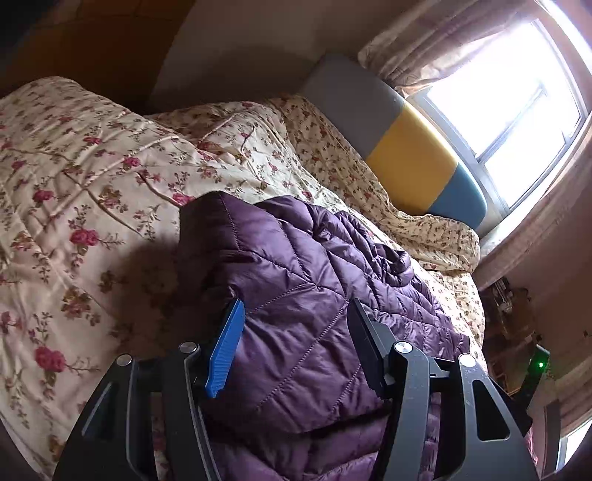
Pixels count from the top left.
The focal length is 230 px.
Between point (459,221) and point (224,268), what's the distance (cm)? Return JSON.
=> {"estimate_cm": 116.2}
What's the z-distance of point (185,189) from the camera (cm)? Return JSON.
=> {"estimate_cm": 23.0}
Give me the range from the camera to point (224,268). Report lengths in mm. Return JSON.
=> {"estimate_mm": 142}
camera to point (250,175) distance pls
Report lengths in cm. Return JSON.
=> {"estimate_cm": 30.0}
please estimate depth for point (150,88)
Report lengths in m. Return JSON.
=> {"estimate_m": 1.010}
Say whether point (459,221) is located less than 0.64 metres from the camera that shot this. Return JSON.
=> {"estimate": false}
